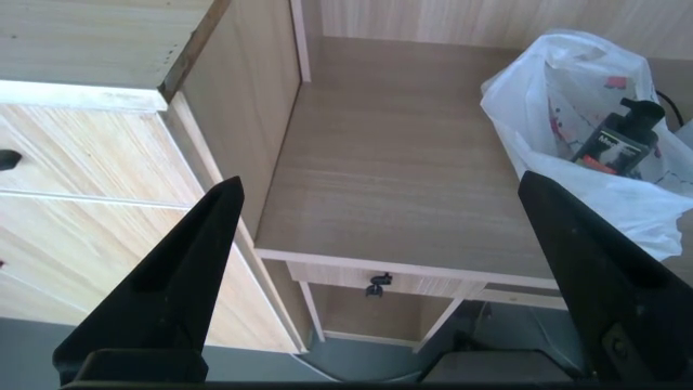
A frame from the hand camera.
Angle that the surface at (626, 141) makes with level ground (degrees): 83
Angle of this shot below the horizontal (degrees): 56
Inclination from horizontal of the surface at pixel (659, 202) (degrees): 62
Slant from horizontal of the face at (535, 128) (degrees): 24
